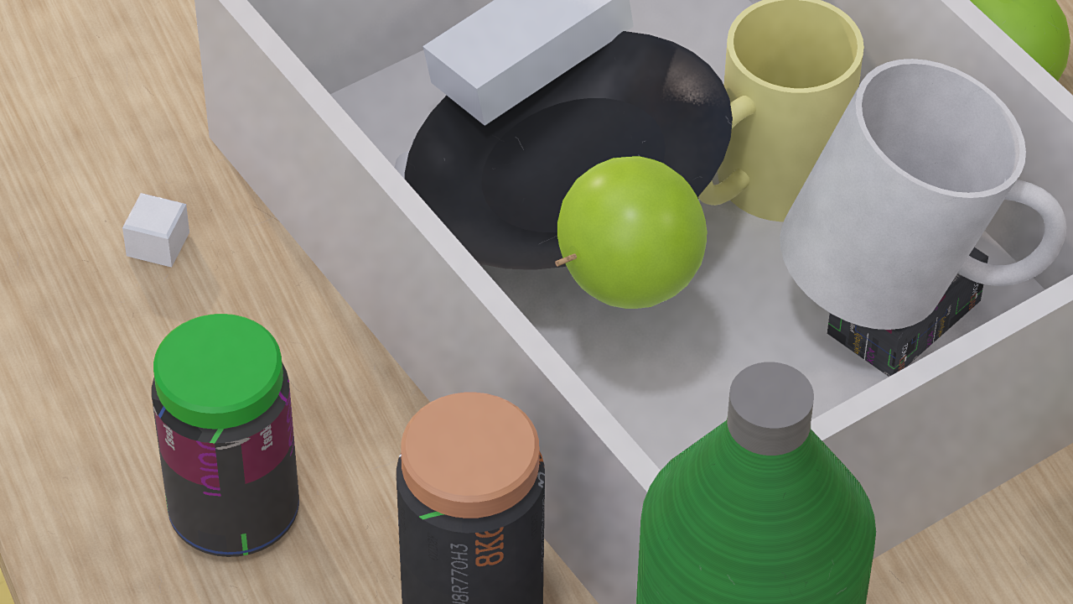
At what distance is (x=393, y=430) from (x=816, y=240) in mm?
220

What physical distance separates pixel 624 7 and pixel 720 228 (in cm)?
12.0

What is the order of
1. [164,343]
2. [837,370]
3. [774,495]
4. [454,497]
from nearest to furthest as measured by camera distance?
1. [774,495]
2. [454,497]
3. [164,343]
4. [837,370]

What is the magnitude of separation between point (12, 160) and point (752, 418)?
0.615 meters

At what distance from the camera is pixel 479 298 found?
1389 mm

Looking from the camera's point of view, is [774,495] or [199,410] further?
[199,410]

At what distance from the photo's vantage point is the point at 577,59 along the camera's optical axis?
1.558 metres

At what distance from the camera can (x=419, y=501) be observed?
1.312 meters

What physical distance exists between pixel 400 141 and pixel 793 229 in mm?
239

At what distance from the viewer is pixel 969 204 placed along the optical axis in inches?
55.39

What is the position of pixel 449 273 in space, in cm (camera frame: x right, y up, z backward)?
(-3.9, 1.3, -140.6)

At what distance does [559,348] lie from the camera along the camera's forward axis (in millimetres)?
1522

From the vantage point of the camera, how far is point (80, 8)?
1.673 meters

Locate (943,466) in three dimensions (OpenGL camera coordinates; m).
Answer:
(0.185, -0.075, -1.426)

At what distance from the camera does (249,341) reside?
1.383 metres

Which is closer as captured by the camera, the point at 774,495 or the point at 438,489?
the point at 774,495

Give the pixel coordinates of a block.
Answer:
(156, 230)

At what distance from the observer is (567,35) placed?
154.4 cm
